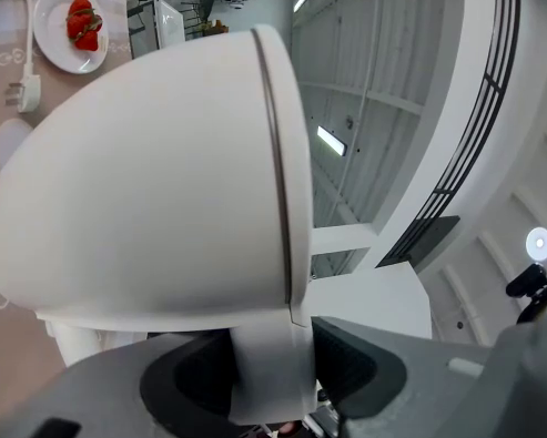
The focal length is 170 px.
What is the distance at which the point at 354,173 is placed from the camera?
2744 mm

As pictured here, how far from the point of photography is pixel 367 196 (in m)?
2.45

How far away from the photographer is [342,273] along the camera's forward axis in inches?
115.36

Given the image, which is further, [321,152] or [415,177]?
[321,152]

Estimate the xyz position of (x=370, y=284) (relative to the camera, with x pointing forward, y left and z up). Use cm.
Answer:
(245.9, -164.2, -107.8)

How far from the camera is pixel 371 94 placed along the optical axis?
1720mm

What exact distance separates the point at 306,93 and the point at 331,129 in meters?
1.88

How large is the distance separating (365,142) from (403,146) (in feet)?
2.49

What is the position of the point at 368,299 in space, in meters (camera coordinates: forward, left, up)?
(2.274, -1.543, -1.271)

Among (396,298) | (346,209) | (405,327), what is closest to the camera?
(405,327)

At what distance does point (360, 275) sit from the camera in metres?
2.57

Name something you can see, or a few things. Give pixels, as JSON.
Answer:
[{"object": "white handle", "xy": [269, 336]}]

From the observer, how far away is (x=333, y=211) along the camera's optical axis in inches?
136.33

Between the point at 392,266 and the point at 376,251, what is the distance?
40.50 inches

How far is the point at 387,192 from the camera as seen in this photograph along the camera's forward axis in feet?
6.58

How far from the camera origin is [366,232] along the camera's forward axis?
6.559 feet

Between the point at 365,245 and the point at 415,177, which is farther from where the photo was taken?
the point at 365,245

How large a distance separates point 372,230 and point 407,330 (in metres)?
1.82
